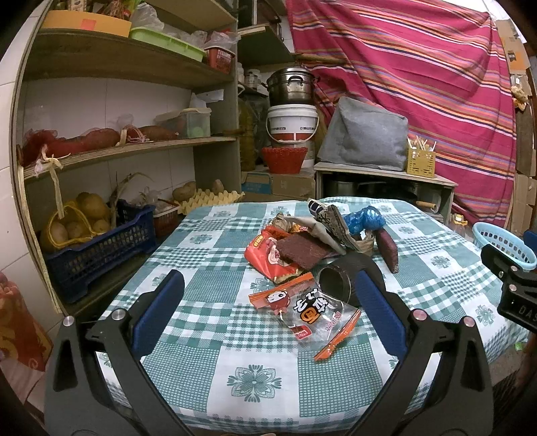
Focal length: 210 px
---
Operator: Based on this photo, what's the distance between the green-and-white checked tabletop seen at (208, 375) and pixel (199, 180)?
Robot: ~1.004 m
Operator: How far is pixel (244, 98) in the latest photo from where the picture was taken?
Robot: ~1.145 m
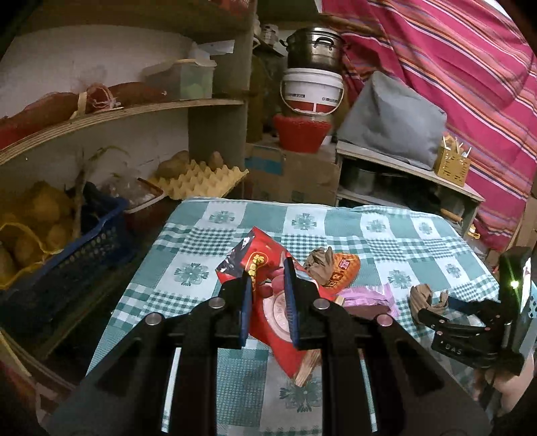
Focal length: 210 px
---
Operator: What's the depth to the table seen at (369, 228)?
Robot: ~0.400 m
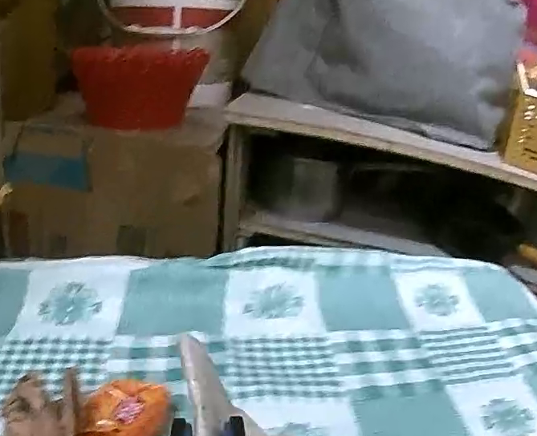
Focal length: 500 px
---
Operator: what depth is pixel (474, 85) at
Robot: ~0.791 m
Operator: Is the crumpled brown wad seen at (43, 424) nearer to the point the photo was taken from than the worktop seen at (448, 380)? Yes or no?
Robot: yes
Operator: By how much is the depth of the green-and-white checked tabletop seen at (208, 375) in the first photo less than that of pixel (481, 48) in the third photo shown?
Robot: 0.623 m
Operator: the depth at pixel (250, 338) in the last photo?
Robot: ~0.355 m
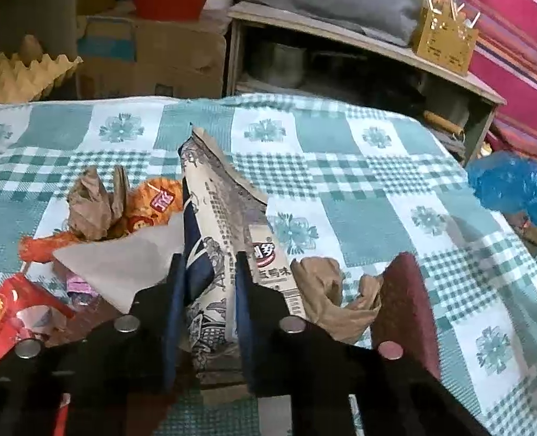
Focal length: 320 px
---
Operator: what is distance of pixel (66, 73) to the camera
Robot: ~0.532 m
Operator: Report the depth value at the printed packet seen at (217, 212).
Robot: ~0.133 m
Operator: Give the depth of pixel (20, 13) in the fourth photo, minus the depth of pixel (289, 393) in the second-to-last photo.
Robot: 0.171 m
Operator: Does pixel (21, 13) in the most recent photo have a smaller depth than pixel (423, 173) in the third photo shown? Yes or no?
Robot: yes
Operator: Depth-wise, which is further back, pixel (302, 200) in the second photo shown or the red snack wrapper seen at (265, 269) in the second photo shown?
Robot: pixel (302, 200) in the second photo shown
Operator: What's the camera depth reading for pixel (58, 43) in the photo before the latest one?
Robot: ~0.902 m
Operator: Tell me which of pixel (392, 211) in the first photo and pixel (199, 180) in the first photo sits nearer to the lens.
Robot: pixel (392, 211) in the first photo
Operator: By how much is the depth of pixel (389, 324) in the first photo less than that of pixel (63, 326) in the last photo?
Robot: 0.059 m
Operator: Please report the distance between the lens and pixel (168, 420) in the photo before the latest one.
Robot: ~0.267 m
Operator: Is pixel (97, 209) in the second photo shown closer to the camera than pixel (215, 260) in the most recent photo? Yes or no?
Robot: no
